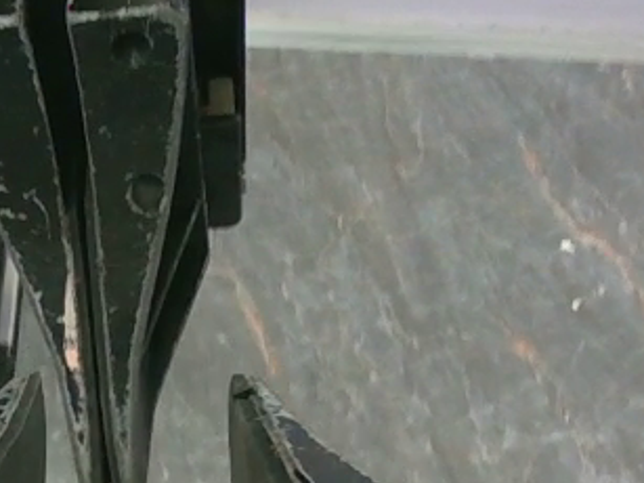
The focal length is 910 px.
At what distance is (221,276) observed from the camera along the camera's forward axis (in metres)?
0.61

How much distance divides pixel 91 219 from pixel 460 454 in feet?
1.42

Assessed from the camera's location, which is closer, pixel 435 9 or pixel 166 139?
pixel 166 139

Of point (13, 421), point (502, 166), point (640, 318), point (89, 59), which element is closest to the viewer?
point (13, 421)

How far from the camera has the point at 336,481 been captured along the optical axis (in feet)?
0.33

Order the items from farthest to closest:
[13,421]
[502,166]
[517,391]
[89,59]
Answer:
1. [502,166]
2. [517,391]
3. [89,59]
4. [13,421]

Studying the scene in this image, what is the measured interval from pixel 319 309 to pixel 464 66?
10.39 inches

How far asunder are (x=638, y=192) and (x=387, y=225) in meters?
0.20

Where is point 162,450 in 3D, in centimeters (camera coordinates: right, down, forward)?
(-9.7, 12.7, 53.9)

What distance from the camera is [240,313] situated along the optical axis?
60.1 cm

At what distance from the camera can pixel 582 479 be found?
587 millimetres

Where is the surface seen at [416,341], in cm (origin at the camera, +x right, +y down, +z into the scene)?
(5.9, 6.6, 61.7)

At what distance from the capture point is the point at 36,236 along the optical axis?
0.612ft

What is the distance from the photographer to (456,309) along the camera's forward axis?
637 millimetres

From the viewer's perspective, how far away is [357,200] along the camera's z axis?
67.2 cm

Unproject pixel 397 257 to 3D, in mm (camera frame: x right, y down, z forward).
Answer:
(49, 11, 652)

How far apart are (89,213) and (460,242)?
0.50 meters

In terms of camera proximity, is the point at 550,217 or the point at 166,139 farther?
the point at 550,217

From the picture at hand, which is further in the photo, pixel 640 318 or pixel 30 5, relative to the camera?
pixel 640 318

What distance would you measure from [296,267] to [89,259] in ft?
1.44

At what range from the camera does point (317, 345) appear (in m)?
0.60

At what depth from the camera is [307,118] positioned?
0.71 m

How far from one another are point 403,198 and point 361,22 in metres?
0.17
